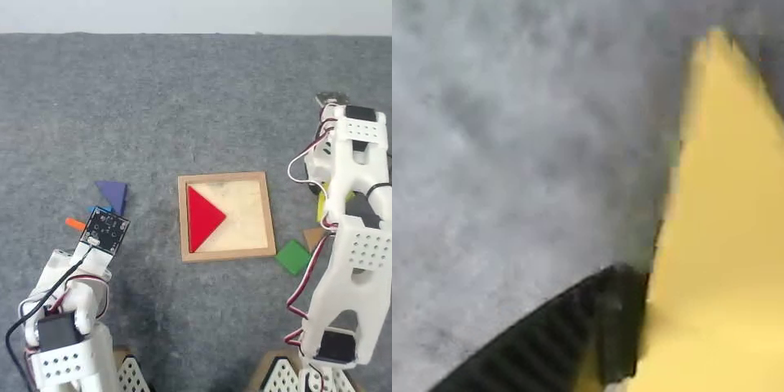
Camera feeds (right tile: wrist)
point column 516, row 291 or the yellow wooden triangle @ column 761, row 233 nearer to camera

yellow wooden triangle @ column 761, row 233

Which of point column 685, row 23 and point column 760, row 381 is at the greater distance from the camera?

point column 760, row 381

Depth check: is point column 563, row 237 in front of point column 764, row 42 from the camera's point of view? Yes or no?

no

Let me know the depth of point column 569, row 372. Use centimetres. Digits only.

10.1

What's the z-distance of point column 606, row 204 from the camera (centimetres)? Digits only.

11.0

